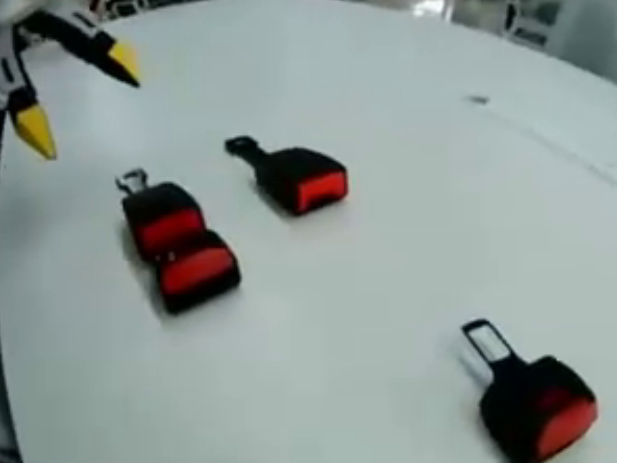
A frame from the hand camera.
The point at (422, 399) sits 20.8 centimetres from the camera.
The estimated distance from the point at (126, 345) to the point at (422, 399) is 17.2 centimetres.
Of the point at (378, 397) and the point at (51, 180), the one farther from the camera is the point at (51, 180).
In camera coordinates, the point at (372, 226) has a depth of 32.8 centimetres.
